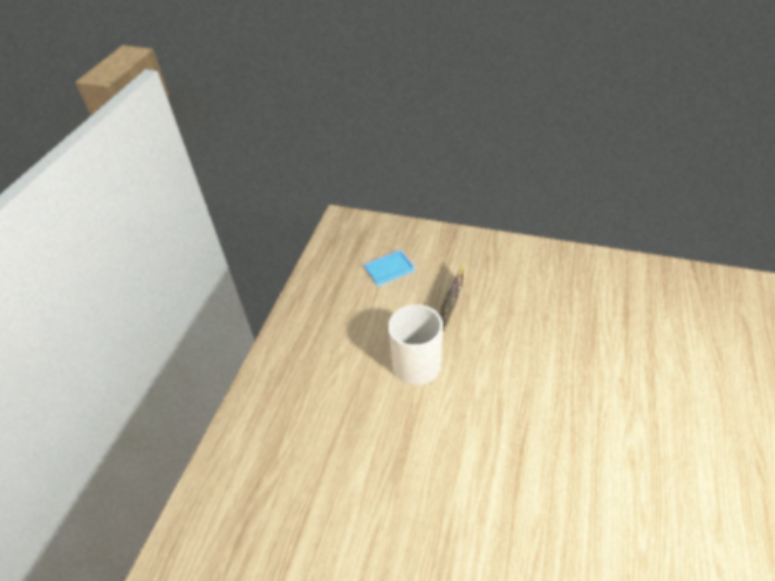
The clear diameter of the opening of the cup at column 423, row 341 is 0.063 m.
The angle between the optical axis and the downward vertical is 42°.
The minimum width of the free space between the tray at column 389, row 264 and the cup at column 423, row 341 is 0.125 m.
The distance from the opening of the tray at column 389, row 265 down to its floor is 0.008 m.
